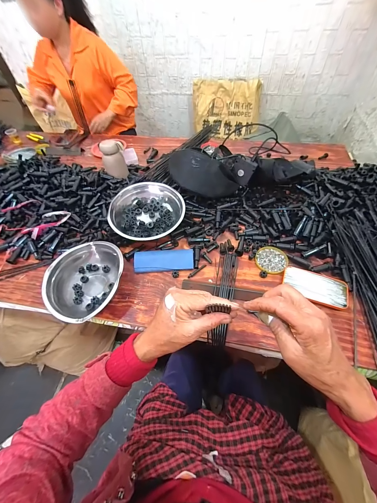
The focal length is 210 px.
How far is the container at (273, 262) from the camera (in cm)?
57.3
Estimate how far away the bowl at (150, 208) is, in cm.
64.3
